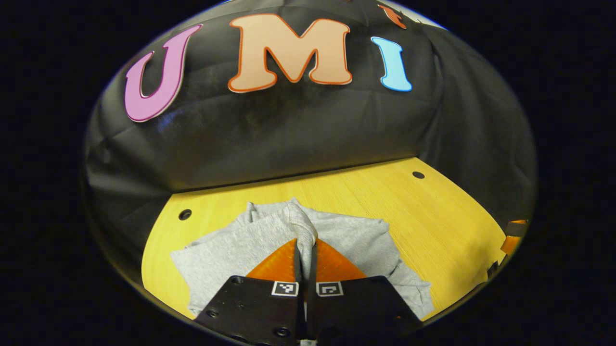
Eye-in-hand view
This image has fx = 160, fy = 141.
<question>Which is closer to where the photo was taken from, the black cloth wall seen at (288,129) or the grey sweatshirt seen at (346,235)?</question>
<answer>grey sweatshirt</answer>
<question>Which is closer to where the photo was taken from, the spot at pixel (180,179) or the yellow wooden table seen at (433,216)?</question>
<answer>yellow wooden table seen at (433,216)</answer>
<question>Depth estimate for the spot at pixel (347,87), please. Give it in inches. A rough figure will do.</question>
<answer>14</answer>
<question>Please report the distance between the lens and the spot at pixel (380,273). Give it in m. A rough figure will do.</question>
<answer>0.18</answer>
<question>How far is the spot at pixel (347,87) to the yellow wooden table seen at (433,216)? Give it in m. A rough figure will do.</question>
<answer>0.48</answer>
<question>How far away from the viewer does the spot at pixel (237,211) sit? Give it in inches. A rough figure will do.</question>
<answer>14</answer>
